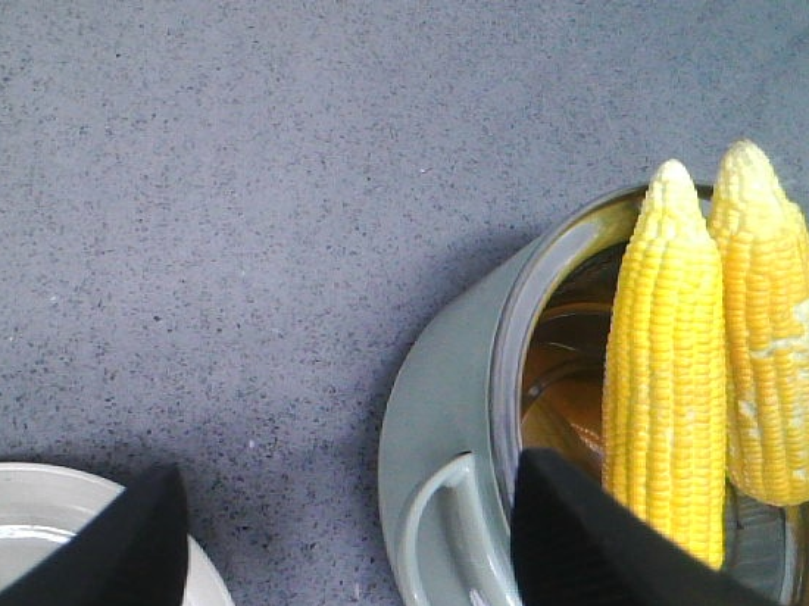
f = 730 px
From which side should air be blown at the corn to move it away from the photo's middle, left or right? left
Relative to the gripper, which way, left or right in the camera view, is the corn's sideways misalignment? right
